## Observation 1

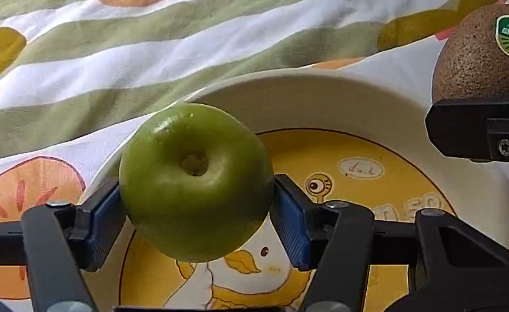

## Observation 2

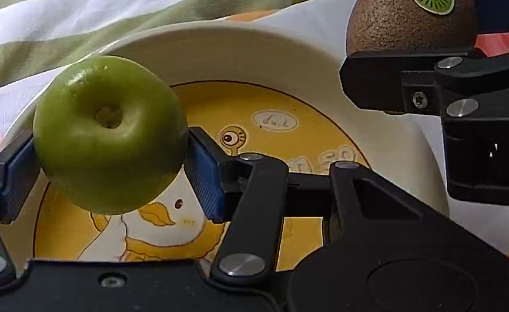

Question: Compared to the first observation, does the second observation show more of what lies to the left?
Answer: no

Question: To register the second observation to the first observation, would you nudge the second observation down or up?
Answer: down

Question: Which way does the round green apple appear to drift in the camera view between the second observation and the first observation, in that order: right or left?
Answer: right

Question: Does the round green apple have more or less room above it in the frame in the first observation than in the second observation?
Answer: more

